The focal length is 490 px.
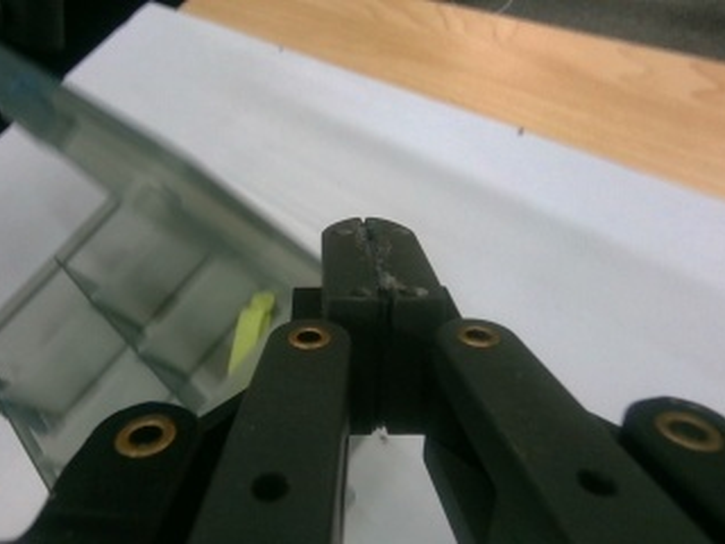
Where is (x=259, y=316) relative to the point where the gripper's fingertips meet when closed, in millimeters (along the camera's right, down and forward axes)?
(-53, 14, 134)

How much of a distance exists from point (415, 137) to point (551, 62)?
0.351 feet

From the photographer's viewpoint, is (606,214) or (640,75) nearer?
(606,214)

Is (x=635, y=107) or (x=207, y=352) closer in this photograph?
(x=207, y=352)

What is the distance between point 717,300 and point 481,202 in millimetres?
107

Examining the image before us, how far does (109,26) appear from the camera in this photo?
0.49m

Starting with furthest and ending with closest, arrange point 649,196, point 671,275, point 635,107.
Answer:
point 635,107, point 649,196, point 671,275

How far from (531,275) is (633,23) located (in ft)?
4.31

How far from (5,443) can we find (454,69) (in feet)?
1.19

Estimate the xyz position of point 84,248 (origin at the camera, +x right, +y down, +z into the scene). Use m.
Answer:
(-0.160, -0.014, 0.271)

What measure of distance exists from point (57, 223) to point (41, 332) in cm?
11.1

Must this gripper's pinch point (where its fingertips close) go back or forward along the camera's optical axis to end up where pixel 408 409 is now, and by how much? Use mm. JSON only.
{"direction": "back", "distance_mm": 24}

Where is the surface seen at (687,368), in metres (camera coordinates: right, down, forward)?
(0.125, 0.037, 0.198)

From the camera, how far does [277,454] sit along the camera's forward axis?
0.177 feet

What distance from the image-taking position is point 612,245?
9.04 inches

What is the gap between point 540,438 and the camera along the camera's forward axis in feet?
0.19

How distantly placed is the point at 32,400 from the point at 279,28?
34.5cm

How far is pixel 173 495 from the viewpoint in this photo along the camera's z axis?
5.0cm

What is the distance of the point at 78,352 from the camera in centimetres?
24.8

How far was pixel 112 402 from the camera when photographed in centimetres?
21.8

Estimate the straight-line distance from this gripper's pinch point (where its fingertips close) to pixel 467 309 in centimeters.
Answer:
13.0

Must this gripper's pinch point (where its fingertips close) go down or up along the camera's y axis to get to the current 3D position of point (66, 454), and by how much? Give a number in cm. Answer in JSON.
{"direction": "down", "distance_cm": 7.3}

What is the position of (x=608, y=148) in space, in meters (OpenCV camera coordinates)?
(0.134, -0.068, 0.279)

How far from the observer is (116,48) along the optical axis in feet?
1.49

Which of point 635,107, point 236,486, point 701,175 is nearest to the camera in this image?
point 236,486

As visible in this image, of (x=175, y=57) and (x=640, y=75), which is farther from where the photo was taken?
(x=175, y=57)

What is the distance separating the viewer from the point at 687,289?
0.21 m
